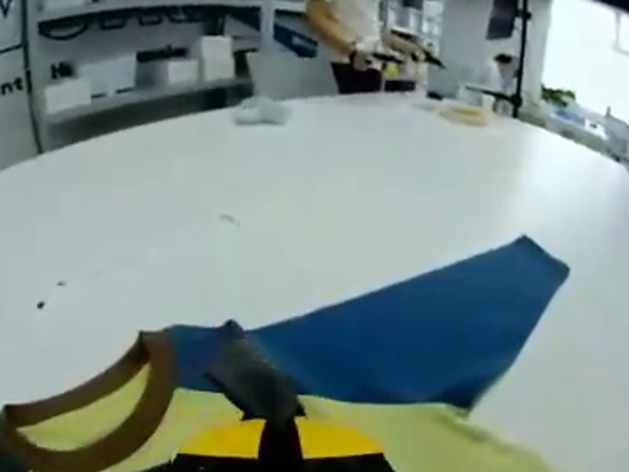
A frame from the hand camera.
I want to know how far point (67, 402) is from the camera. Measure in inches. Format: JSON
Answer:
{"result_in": 6.7}
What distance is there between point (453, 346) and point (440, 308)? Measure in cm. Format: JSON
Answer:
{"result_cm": 4.6}
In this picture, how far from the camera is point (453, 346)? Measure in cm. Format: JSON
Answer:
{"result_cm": 25.2}
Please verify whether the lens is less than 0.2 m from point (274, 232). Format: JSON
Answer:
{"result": false}
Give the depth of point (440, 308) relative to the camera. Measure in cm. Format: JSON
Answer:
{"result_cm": 29.1}
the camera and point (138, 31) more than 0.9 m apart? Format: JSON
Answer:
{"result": true}
